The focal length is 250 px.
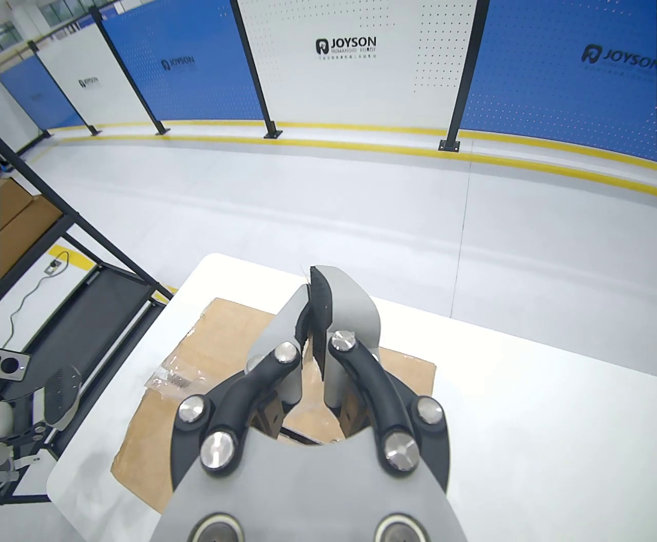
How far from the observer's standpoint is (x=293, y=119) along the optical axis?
202.5cm

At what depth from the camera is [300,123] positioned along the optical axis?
6.683ft

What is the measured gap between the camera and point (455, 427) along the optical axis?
364mm

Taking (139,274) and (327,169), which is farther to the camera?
(327,169)

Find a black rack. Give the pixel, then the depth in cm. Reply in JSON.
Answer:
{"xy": [88, 303], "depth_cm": 85.0}

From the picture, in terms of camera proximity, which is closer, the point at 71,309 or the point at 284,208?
the point at 71,309

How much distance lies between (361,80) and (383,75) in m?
0.152

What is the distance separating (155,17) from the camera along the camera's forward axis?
5.195 ft

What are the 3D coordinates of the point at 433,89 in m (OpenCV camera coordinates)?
(0.790, -1.226, 1.515)

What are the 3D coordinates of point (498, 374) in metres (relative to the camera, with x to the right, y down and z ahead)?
(0.300, 0.161, 0.388)

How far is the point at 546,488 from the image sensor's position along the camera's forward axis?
0.995 ft

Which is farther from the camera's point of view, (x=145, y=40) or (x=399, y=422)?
(x=145, y=40)

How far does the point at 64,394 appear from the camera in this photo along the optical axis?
222 mm

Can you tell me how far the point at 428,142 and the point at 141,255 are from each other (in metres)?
2.112

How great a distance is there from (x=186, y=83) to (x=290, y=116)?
3.042ft

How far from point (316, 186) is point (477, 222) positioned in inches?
39.79

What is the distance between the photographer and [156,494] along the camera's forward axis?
0.812 feet

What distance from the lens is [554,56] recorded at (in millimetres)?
1123
